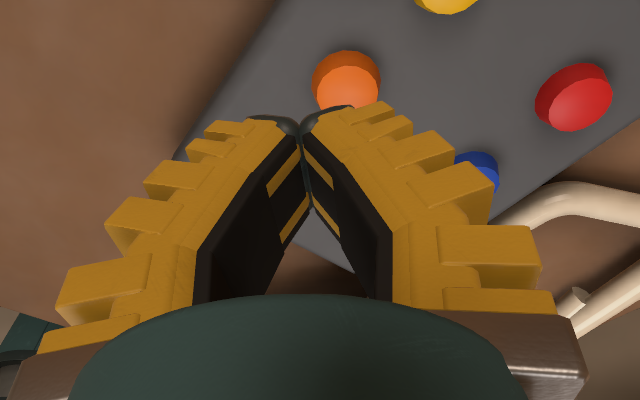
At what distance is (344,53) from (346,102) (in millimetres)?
21

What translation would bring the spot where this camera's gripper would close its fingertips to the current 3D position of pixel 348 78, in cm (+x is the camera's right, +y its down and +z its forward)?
(1.6, -4.6, 6.4)

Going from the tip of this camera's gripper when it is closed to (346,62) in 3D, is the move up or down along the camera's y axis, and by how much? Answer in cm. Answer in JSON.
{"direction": "up", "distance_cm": 5.3}

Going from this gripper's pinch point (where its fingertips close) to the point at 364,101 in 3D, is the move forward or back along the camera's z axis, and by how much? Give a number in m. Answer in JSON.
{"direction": "forward", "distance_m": 0.072}

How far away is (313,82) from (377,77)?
0.096ft

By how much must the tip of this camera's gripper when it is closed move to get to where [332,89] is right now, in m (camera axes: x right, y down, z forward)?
(0.009, -0.043, 0.068)

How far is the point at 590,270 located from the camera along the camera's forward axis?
0.339 meters

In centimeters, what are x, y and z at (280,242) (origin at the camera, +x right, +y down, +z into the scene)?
(-1.1, 1.1, 11.2)

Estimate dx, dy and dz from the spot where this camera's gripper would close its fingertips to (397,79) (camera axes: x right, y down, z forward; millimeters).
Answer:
(40, -50, 78)

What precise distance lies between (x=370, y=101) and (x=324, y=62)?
27 millimetres

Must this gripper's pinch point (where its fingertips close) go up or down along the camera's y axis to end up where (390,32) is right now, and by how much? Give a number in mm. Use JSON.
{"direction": "up", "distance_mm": 66}

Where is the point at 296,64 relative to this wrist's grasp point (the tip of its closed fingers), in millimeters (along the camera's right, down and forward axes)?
(-7, -55, 73)

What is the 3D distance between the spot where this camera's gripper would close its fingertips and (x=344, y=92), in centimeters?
8.2

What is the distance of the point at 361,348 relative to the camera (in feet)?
0.139

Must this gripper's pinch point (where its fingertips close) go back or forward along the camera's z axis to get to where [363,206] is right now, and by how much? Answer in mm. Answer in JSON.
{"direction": "back", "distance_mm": 33}

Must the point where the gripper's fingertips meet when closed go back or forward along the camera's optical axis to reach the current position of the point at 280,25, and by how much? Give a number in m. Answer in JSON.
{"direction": "forward", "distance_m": 0.062}

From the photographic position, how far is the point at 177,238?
8.1 centimetres

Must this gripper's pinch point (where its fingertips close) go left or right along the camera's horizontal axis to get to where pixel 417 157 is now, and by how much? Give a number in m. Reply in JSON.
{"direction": "right", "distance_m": 0.025}

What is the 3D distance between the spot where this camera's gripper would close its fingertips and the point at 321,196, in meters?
0.008

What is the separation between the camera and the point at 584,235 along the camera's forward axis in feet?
1.020
